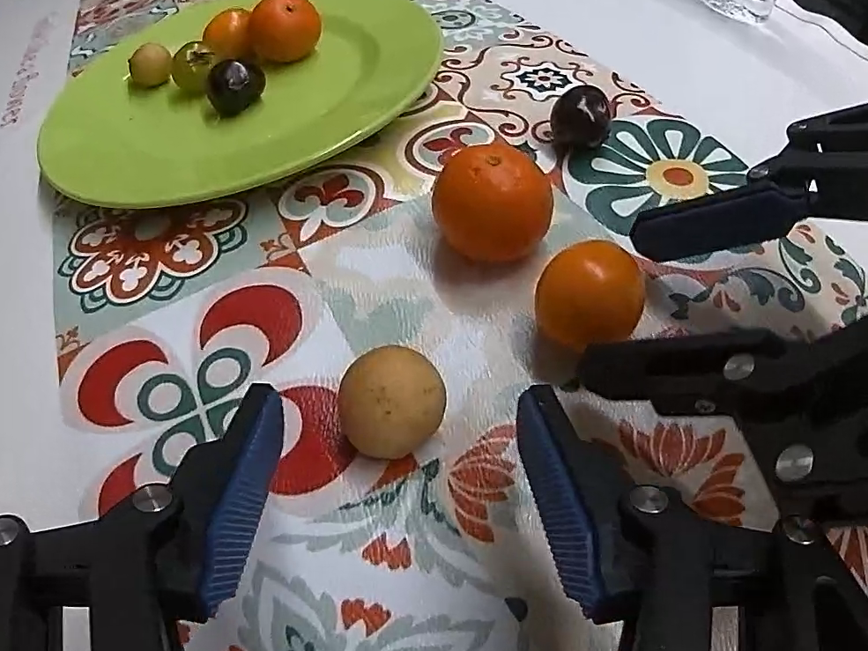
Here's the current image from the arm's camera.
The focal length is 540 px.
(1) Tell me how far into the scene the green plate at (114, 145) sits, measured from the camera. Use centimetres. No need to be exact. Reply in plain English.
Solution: Along the camera's viewing axis, the green plate at (114, 145) is 24 cm out.
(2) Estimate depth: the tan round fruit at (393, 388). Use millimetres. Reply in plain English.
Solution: The tan round fruit at (393, 388) has a depth from the camera of 127 mm.
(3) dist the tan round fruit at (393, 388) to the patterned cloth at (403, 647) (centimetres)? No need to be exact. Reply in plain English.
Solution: The distance separating the tan round fruit at (393, 388) and the patterned cloth at (403, 647) is roughly 6 cm.
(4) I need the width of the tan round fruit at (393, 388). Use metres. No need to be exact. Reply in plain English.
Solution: The breadth of the tan round fruit at (393, 388) is about 0.03 m.
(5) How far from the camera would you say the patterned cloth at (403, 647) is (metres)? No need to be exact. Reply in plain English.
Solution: The distance between the lens and the patterned cloth at (403, 647) is 0.10 m.
